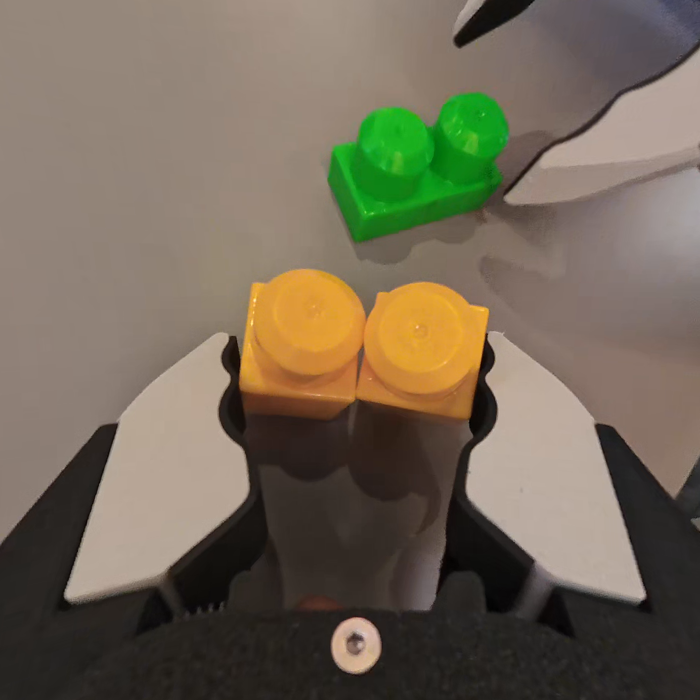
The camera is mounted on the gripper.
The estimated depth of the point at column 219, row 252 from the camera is six inches.
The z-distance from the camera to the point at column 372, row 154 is five inches.
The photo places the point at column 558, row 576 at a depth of two inches.
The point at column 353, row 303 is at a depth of four inches.
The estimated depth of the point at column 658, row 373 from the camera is seven inches.
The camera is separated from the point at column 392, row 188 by six inches.
